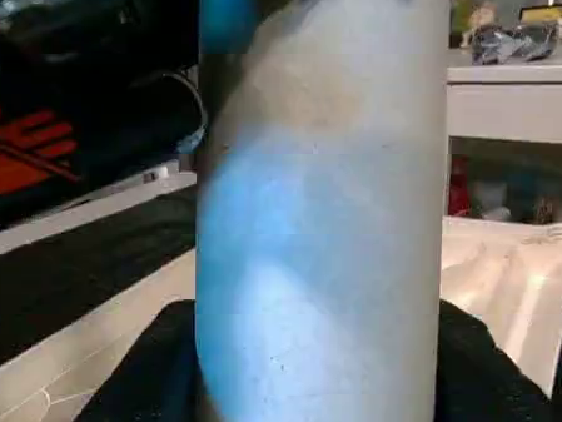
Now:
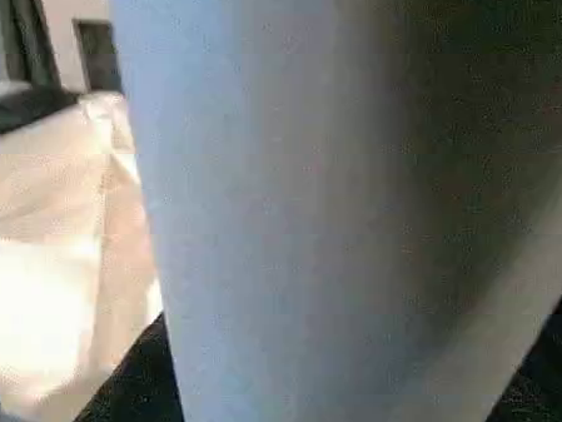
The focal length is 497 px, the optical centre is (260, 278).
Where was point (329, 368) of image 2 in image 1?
out of view
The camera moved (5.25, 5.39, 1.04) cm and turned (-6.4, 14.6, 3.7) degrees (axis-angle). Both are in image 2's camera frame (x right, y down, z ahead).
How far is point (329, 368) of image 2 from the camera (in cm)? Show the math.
In image 1: out of view, so can't triangulate
Estimated depth ≈ 5.2 cm
